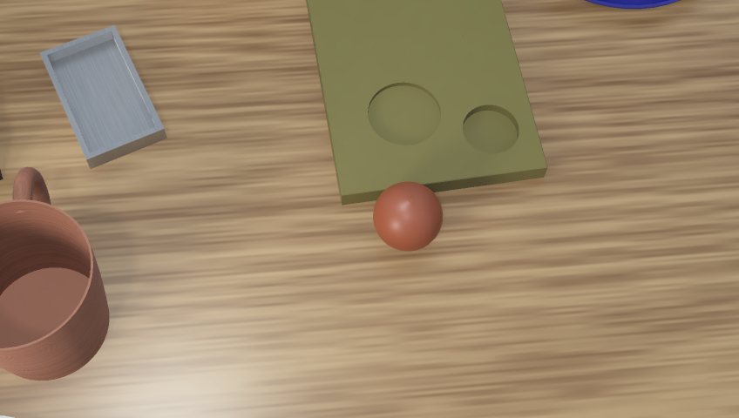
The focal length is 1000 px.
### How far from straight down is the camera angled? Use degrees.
26

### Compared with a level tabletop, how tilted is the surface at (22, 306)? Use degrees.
0

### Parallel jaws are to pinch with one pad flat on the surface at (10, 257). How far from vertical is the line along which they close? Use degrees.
84

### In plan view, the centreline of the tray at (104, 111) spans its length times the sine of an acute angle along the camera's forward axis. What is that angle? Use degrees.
63

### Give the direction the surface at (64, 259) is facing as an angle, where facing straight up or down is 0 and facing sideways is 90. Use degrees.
83

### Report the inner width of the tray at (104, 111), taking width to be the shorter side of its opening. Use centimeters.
4

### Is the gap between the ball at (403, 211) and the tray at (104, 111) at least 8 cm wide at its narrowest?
yes

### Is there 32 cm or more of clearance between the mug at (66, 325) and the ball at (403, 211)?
no

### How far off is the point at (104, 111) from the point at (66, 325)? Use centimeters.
18

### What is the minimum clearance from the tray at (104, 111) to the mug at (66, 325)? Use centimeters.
4

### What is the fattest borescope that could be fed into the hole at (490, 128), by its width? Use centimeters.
3

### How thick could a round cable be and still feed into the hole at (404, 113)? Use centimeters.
4

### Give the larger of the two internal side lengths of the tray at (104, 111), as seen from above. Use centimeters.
8

